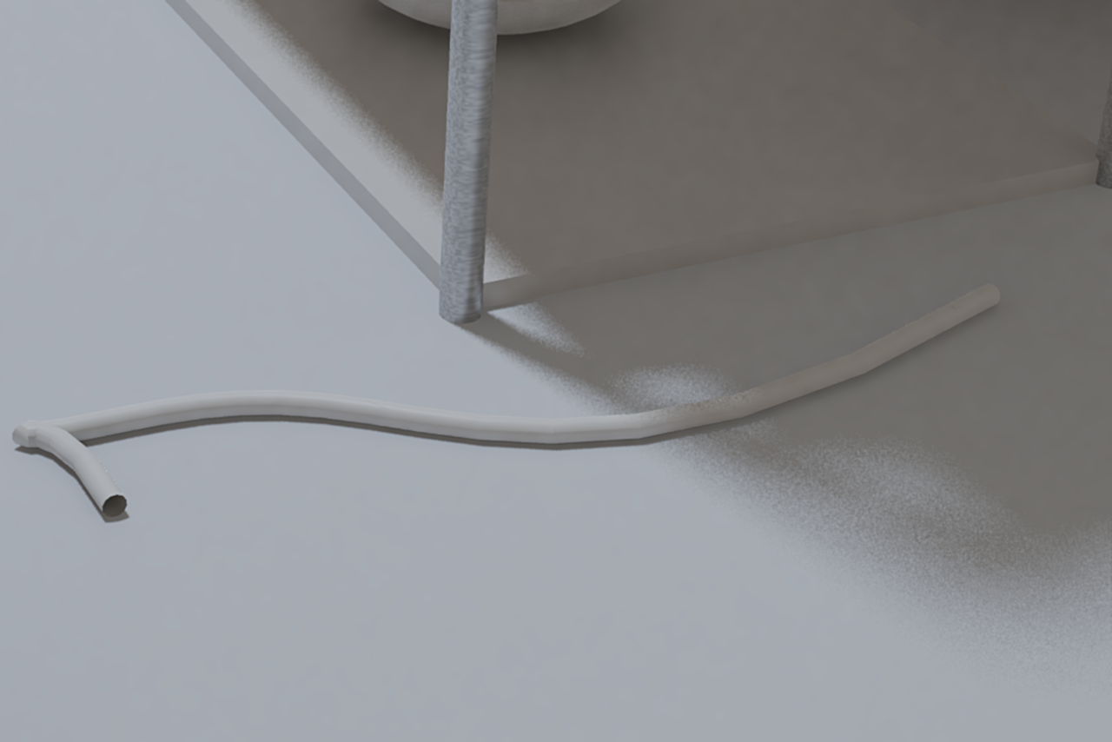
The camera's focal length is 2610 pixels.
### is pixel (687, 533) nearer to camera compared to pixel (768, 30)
Yes

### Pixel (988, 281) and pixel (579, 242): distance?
11.8 cm

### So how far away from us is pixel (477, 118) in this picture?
67.7 cm

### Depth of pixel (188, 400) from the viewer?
65.4 cm

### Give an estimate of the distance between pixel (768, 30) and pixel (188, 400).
29.9 cm

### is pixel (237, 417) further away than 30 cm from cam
Yes

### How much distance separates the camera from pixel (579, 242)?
73.6 cm

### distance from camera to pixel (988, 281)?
74.8 cm

